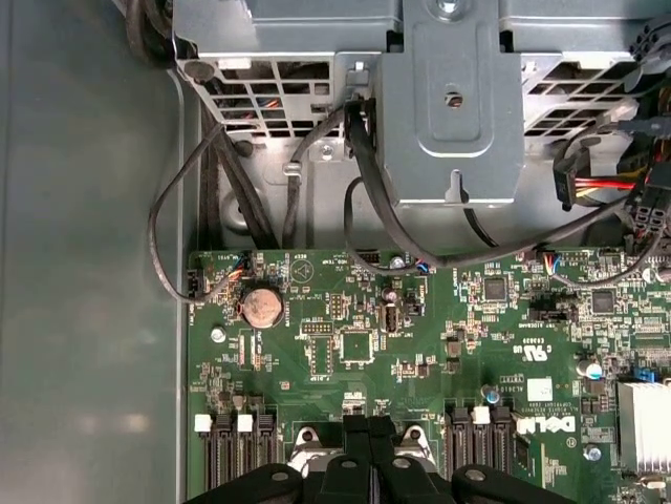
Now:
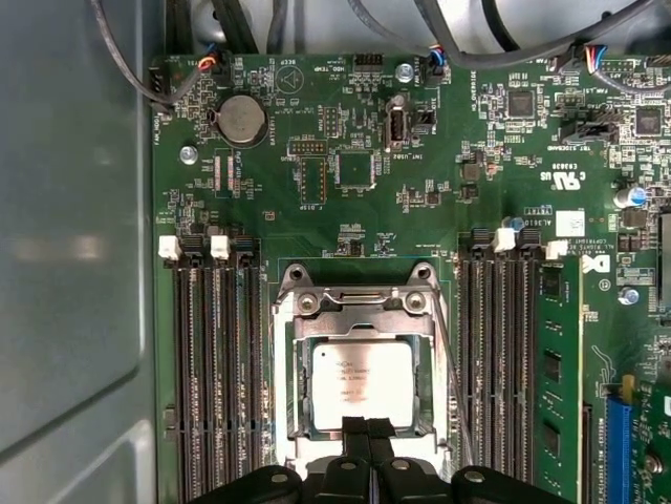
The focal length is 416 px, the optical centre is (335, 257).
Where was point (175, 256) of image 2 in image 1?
[208, 430]
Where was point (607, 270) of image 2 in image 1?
[573, 429]
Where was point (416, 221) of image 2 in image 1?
[408, 389]
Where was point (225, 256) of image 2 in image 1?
[249, 430]
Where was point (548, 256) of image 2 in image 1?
[519, 430]
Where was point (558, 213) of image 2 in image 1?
[529, 381]
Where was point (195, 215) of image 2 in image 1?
[223, 385]
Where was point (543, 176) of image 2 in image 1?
[515, 350]
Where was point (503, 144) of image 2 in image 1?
[481, 323]
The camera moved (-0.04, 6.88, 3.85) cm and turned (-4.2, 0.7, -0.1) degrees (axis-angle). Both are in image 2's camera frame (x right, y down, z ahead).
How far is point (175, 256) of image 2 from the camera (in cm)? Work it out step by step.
Same point in image 1: (208, 430)
Lens distortion: small
With the camera's turn undone = (208, 430) rotated by (4.2, -0.7, 0.1) degrees = (206, 396)
Disparity in y = 396 − 256 = 140 px
Pixels from centre = 396 − 257 = 139 px
Depth = (focal length × move down − pixels from centre × move ahead) ÷ disparity = (416 × 6.88 − 139 × 3.85) ÷ 140 = (2862.08 − 535.15) ÷ 140 = 2326.93 ÷ 140 = 16.6 cm
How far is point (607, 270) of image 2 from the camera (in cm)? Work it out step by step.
Same point in image 1: (573, 429)
Lens distortion: small
With the camera's turn undone = (573, 429) rotated by (4.2, -0.7, 0.1) degrees = (560, 394)
Disparity in y = 394 − 270 = 124 px
Pixels from centre = 394 − 257 = 137 px
Depth = (focal length × move down − pixels from centre × move ahead) ÷ disparity = (416 × 6.88 − 137 × 3.85) ÷ 124 = (2862.08 − 527.45) ÷ 124 = 2334.63 ÷ 124 = 18.8 cm
